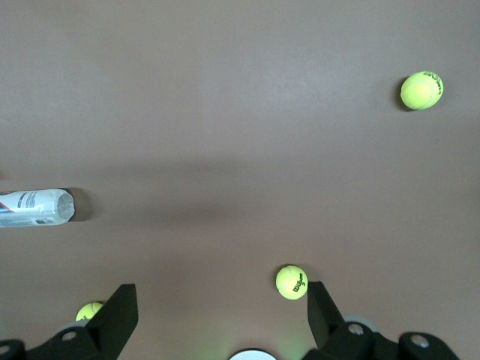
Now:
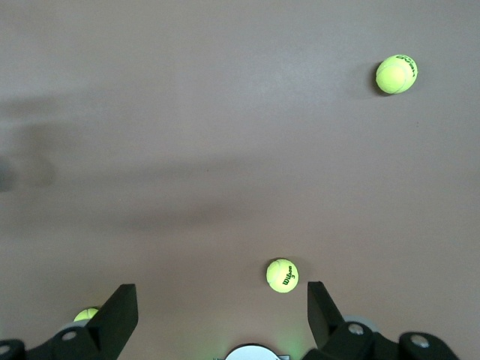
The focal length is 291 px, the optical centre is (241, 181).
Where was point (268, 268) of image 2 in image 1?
[278, 274]
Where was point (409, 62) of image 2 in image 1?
[436, 80]
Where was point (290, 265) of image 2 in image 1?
[301, 272]
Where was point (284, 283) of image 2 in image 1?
[294, 290]
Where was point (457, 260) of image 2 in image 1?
[465, 279]
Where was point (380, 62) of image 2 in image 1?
[406, 77]
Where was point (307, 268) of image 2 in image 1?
[317, 275]
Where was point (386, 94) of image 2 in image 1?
[409, 109]
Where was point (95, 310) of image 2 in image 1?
[99, 307]
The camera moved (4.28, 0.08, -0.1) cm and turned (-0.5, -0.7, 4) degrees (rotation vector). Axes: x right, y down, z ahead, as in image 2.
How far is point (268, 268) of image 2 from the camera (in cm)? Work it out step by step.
Match in image 1: (278, 274)
Lens distortion: small
Without the rotation = (278, 274) rotated by (0.5, 0.7, -4) degrees = (288, 268)
Parallax in x = 288 - 268 = 20 px
Pixels from centre = 288 - 241 = 47 px
Depth = (focal length · move right - pixels from centre · move ahead) / parallax = (291 · 4.28 - 47 · (-0.1)) / 20 = (1245.48 - (-4.7)) / 20 = 1250.18 / 20 = 62.5 cm
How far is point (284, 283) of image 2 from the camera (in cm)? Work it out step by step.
Match in image 1: (294, 290)
Lens distortion: small
Without the rotation = (294, 290) rotated by (0.5, 0.7, -4) degrees = (305, 283)
Parallax in x = 305 - 284 = 21 px
Pixels from centre = 305 - 241 = 64 px
Depth = (focal length · move right - pixels from centre · move ahead) / parallax = (291 · 4.28 - 64 · (-0.1)) / 21 = (1245.48 - (-6.4)) / 21 = 1251.88 / 21 = 59.6 cm
